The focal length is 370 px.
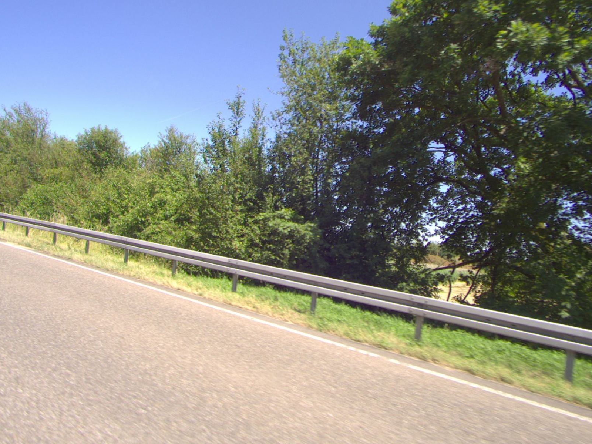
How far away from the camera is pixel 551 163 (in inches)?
312

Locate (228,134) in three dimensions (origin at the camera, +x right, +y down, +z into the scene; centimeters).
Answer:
(-239, -298, 1299)

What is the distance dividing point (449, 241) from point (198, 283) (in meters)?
9.60

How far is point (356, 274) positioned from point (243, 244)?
11.2ft

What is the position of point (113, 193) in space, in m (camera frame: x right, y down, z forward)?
(-8.10, -1.20, 16.40)

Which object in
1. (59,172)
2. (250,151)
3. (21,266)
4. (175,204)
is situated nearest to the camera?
(21,266)

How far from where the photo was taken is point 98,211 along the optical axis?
16.4 metres

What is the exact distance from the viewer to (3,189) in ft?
74.1

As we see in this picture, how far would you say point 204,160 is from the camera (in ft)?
43.0

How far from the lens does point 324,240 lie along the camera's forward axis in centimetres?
1093

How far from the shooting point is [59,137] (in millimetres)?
31606

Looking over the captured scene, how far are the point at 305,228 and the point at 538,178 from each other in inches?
232

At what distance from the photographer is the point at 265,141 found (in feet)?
42.0

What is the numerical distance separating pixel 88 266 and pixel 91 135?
13838 mm

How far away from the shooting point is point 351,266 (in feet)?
35.4

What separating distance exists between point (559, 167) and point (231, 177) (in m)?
9.07

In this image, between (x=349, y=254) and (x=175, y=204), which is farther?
(x=175, y=204)

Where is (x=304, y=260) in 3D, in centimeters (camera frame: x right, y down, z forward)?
(25, 108, 1047)

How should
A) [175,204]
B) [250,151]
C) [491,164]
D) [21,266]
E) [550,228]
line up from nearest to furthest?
[21,266], [550,228], [491,164], [250,151], [175,204]

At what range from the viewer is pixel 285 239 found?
11.1m

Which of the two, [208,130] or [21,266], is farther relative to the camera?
[208,130]

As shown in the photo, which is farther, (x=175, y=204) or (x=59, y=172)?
(x=59, y=172)

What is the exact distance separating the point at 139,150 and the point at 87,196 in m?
7.52
